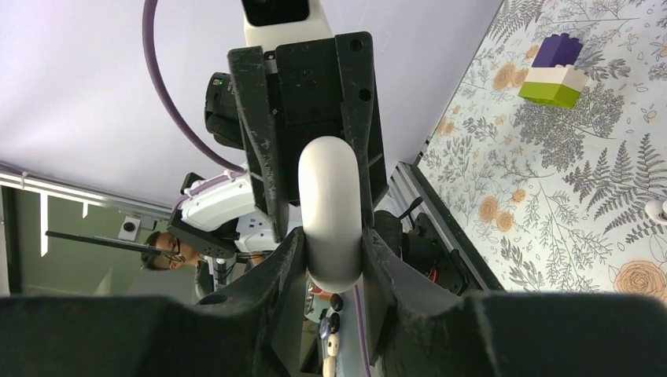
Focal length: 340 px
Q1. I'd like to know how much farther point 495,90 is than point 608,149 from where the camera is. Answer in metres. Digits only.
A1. 0.202

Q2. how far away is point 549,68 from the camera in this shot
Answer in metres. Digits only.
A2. 0.413

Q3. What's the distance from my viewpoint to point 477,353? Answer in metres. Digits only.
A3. 0.033

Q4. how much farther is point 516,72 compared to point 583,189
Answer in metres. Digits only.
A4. 0.152

